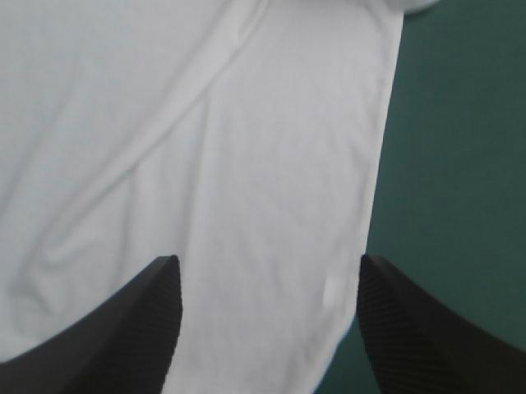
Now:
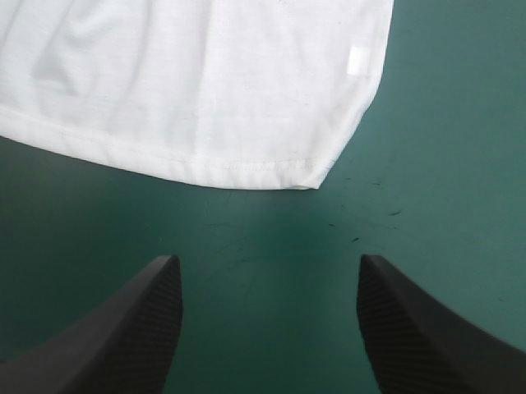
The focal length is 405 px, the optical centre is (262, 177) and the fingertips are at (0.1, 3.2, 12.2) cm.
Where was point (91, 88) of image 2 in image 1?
[66, 306]
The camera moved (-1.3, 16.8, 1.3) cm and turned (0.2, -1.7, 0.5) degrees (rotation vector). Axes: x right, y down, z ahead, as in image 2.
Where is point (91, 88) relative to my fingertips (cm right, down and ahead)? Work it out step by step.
In image 1: (66, 306)
Lens distortion: small
Without the rotation = (66, 306) rotated by (-0.2, 1.7, -0.5) degrees = (82, 307)
Parallax in y = 307 - 88 = 219 px
Pixels from centre = 307 - 177 = 130 px
Depth = (focal length · move down - pixels from centre · move ahead) / parallax = (405 · 16.8 - 130 · 1.3) / 219 = (6804 - 169) / 219 = 6635 / 219 = 30.3 cm
Right of the camera ≈ -12.6 cm
Down from the camera ≈ -6.6 cm
From the fingertips = (right, down, depth) - fingertips = (-12.6, -6.6, 30.3) - (0.1, 3.2, 12.2) = (-12.7, -9.8, 18.1) cm
Would closing now pinch that exact spot? no
